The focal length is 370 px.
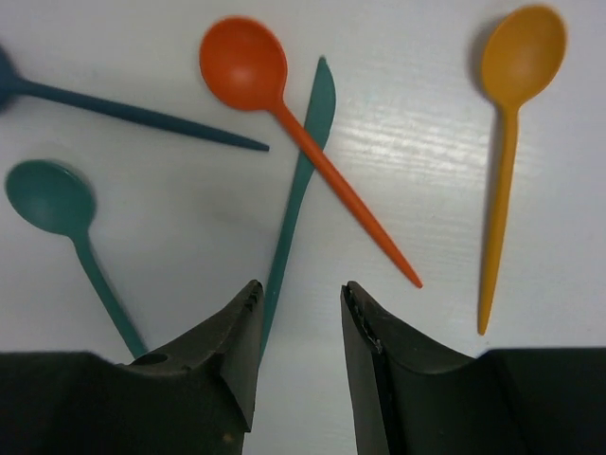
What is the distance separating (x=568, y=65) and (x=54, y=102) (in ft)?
0.895

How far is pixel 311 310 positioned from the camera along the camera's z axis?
0.734 feet

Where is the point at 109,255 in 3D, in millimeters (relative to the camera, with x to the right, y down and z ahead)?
(-116, 15, 217)

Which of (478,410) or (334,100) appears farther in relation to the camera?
(334,100)

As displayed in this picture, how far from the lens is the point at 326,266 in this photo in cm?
21.7

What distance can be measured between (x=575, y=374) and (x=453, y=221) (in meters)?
0.188

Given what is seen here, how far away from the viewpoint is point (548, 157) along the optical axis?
20.3cm

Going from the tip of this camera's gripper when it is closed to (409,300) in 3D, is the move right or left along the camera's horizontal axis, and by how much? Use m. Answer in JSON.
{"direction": "right", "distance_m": 0.063}

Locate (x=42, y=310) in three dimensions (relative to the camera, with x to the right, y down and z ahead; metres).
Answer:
(-0.162, 0.049, 0.225)

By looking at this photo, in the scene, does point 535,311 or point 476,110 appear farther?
point 535,311

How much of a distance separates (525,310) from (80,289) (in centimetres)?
26.8

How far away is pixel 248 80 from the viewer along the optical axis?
18.8 centimetres

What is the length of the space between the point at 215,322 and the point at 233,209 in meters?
0.118

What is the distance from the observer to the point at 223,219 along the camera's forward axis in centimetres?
21.2

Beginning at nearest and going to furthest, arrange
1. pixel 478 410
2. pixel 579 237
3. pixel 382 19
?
pixel 478 410
pixel 382 19
pixel 579 237

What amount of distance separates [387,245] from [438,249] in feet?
0.100

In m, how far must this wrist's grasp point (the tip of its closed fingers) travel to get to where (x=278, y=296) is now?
0.076

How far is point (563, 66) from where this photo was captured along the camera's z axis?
7.59 inches

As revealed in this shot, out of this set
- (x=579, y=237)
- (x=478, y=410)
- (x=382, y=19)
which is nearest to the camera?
(x=478, y=410)

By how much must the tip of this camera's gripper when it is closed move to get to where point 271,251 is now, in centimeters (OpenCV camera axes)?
(-1.9, -1.1, 6.7)

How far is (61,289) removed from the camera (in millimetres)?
222

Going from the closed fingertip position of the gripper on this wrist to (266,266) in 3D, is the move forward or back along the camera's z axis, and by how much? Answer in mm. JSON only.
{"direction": "forward", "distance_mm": 69}

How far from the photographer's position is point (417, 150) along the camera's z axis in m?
0.202

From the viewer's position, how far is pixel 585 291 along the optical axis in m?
0.220

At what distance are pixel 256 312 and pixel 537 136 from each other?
0.593 ft

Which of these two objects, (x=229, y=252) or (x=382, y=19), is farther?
(x=229, y=252)

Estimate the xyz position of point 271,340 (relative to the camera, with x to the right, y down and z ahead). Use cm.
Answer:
(-2.2, 6.8, 22.8)
